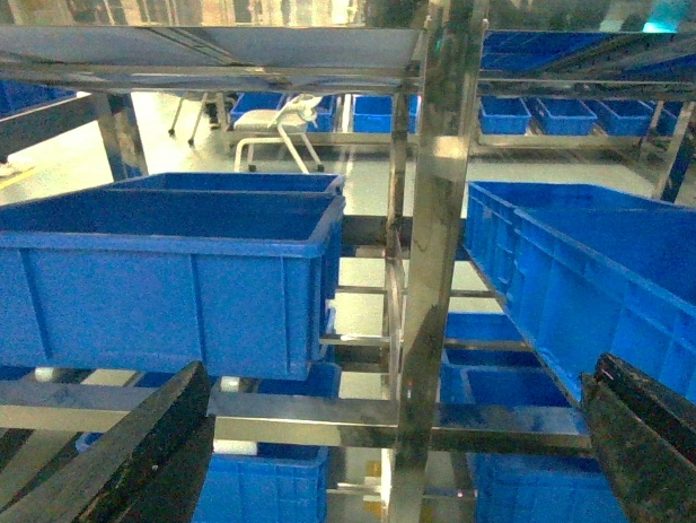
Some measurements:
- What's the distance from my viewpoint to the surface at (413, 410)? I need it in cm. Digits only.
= 45.3
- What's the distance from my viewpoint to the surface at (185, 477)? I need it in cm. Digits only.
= 8.6
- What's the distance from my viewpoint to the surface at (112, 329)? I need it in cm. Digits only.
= 52.4
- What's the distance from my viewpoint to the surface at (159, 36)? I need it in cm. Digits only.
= 39.2
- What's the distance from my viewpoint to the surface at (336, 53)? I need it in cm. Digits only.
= 47.7
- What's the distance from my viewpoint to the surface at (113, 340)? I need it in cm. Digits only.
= 53.0
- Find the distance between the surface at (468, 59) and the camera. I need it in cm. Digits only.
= 30.2
